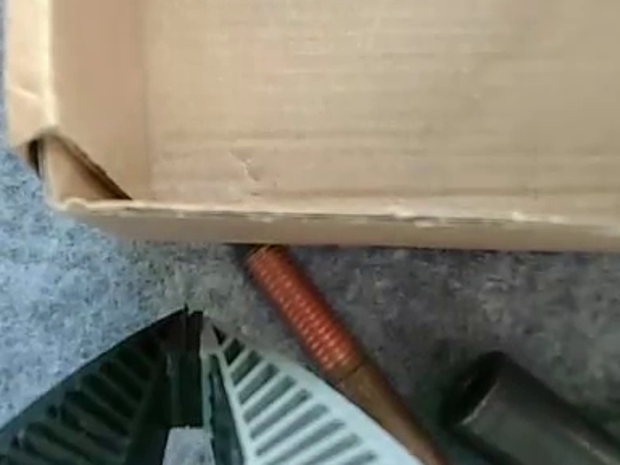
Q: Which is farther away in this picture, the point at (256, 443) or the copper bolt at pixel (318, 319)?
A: the copper bolt at pixel (318, 319)
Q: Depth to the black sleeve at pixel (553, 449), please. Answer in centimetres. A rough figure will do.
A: ~13 centimetres
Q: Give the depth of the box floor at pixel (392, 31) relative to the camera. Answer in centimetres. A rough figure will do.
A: ~14 centimetres
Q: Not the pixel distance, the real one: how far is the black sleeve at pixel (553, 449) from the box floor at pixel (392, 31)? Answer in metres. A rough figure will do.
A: ~0.08 metres
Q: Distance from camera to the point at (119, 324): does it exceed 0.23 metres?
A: no
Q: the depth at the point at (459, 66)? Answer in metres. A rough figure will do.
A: ~0.14 metres
